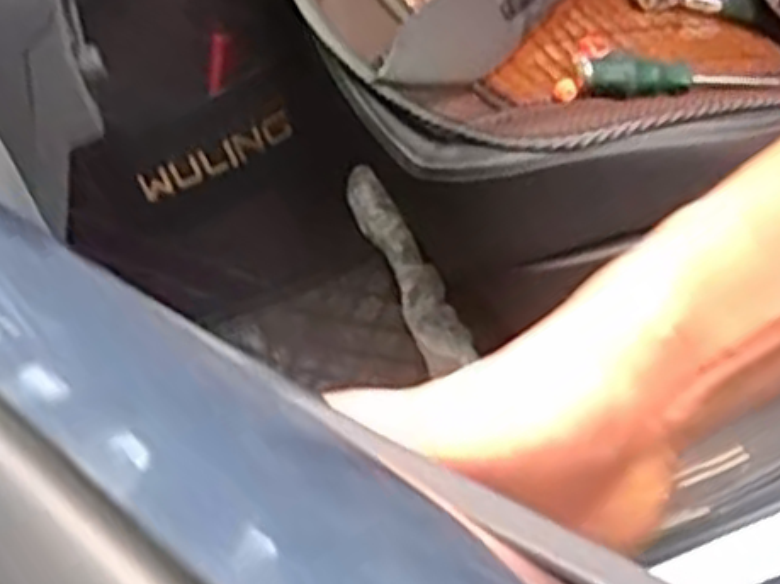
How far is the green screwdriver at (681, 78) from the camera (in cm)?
85.3
